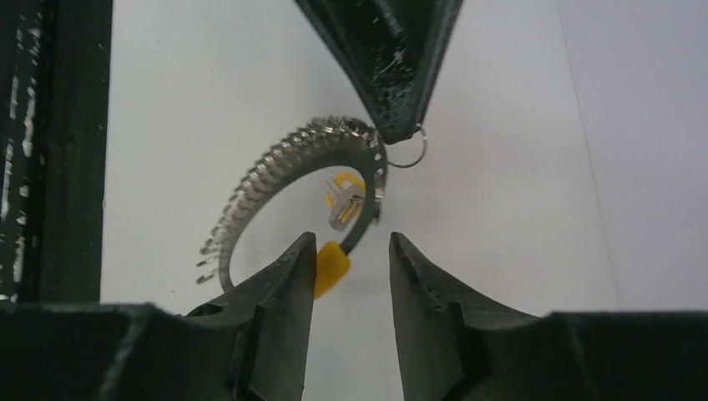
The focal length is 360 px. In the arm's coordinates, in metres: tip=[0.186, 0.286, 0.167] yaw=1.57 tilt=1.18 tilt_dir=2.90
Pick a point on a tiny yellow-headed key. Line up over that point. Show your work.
Tiny yellow-headed key: pixel (332, 259)
Where the gripper would land: (252, 261)
Offset right in the picture ≈ -0.009 m, after correcting for the viewing angle (in raw pixels, the point is right of the landing spot)
Offset up in the picture ≈ -0.007 m
Picture right, in the arm's axes = (cos(yaw), sin(yaw)) = (cos(1.57), sin(1.57)) = (0.001, 1.000)
Picture up, in the arm's axes = (-sin(yaw), cos(yaw)) = (-1.000, 0.001)
Move = offset right · picture right + offset up · picture up = -0.009 · (0.001, 1.000) + (-0.007) · (-1.000, 0.001) = (0.007, -0.009) m
Target = tip + move = (0.186, 0.286) + (0.007, -0.009) = (0.193, 0.277) m
Length of the move = √(0.007² + (-0.009)²) = 0.011 m
Lined up to begin with (within 0.02 m)? 0.011 < 0.02, so yes
